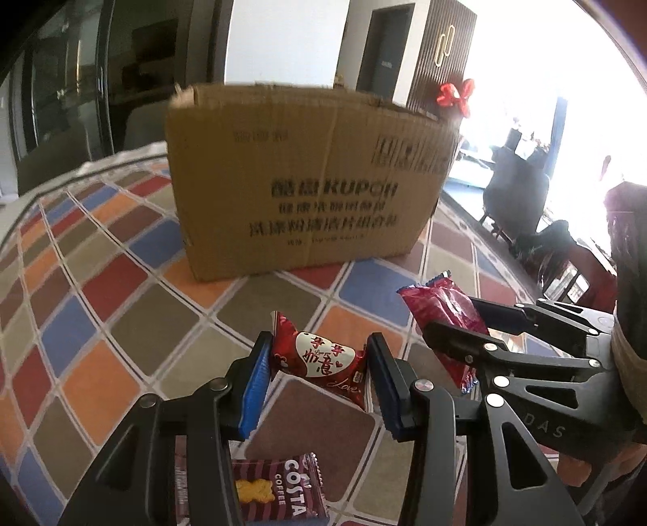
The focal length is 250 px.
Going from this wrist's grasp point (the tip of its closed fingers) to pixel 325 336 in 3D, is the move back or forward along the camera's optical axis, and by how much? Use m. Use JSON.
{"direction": "forward", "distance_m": 0.059}

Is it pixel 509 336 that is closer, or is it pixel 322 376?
pixel 322 376

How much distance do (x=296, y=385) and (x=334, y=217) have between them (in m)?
0.13

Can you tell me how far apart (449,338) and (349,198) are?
0.404ft

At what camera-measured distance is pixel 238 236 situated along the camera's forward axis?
0.18m

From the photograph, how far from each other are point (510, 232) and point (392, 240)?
1.32m

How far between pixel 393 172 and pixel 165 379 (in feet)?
0.75

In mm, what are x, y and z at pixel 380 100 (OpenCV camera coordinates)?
(76, -221, 252)

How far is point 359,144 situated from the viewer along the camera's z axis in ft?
0.49

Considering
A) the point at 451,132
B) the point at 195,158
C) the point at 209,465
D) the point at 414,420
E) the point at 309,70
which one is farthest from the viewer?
the point at 309,70

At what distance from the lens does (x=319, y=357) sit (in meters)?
0.11

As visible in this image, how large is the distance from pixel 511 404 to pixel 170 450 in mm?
121

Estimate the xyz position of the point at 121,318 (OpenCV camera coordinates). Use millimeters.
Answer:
(-173, 37, 163)

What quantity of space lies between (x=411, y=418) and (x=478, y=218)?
2628 mm

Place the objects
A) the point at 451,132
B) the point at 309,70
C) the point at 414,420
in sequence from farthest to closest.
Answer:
the point at 309,70
the point at 451,132
the point at 414,420

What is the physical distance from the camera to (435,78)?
5.692 feet

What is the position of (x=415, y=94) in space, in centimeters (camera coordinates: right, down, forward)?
(95.9, -181.3, 187.6)

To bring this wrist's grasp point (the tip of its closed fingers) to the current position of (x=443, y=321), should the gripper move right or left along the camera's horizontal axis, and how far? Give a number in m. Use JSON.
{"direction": "right", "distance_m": 0.074}

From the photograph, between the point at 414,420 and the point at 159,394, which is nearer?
the point at 414,420

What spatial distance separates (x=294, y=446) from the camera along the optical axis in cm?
12.9

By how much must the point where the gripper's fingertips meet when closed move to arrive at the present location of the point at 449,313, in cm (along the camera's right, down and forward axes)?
(8.2, -1.0, 1.2)

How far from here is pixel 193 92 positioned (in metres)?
0.17

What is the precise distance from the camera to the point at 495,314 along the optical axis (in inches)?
5.56

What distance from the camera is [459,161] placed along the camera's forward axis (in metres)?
2.18

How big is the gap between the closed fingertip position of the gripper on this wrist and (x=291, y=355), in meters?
0.02

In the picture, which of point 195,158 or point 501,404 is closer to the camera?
point 501,404

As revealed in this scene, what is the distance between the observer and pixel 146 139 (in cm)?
45.8
